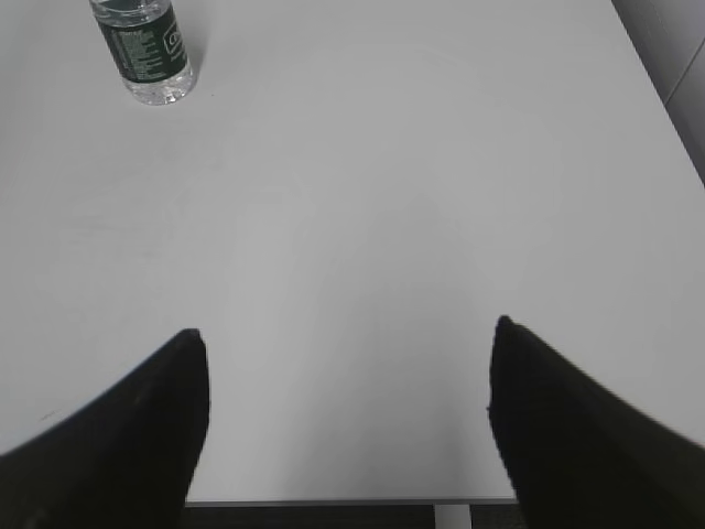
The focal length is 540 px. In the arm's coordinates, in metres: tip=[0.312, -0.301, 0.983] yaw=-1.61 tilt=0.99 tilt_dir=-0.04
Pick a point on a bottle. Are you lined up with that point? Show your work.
Bottle: at (144, 50)
Where the gripper would land if lowered vertically: (345, 497)
Gap right in the picture ≈ -0.157 m
Gap up in the picture ≈ 0.325 m
Picture right, in the arm's axes = (cos(yaw), sin(yaw)) = (cos(-1.61), sin(-1.61)) = (-0.039, -0.999)
Picture up, in the arm's axes = (-sin(yaw), cos(yaw)) = (0.999, -0.039)
Move = gap right × picture right + gap up × picture up = -0.157 × (-0.039, -0.999) + 0.325 × (0.999, -0.039) = (0.331, 0.144) m
Goal = tip + move = (0.312, -0.301) + (0.331, 0.144) = (0.643, -0.157) m
Length of the move = √(0.331² + 0.144²) = 0.361 m
Lined up (within 0.02 m)? 0.361 ≥ 0.02, so no
